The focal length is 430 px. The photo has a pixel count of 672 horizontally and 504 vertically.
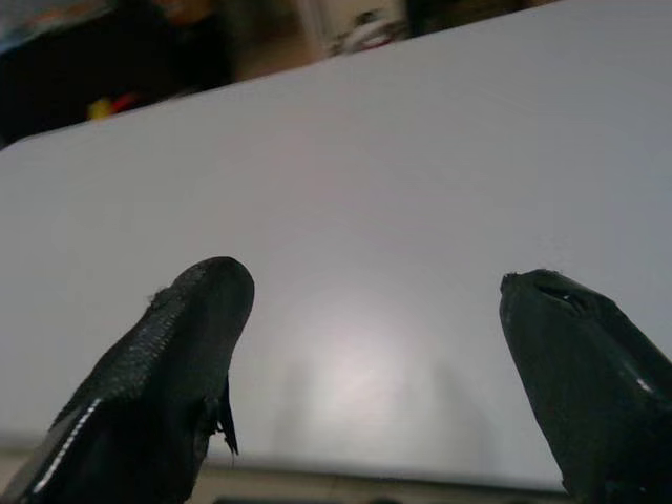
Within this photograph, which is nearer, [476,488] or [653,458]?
[653,458]

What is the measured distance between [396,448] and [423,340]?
0.06 meters

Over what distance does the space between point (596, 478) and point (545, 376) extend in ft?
0.06

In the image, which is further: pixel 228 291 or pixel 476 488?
pixel 476 488

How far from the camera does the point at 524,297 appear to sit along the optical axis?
0.289 ft

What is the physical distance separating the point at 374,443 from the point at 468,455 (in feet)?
0.13

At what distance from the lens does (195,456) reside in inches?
2.83

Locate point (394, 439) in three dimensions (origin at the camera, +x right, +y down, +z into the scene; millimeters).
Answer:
(24, 83, 187)

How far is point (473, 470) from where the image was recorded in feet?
0.56

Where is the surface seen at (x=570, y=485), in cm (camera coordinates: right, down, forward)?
(3.9, 4.0, 7.2)

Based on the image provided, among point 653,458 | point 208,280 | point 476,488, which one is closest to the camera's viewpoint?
point 653,458

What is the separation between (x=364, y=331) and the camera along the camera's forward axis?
24.0 centimetres

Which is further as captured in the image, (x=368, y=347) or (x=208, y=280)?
(x=368, y=347)

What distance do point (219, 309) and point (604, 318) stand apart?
67mm

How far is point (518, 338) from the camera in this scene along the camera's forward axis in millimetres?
94

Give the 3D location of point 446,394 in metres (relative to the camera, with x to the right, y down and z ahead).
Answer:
(0.049, 0.066, 0.196)

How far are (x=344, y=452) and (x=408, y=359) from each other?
55 millimetres

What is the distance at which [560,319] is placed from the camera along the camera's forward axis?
76 millimetres

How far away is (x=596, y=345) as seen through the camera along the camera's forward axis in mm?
67

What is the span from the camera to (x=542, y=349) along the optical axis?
8.3 centimetres

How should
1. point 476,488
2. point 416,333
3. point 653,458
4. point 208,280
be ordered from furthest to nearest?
point 416,333 > point 476,488 > point 208,280 > point 653,458

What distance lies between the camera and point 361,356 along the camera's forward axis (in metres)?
0.23

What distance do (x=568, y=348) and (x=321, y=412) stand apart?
155mm
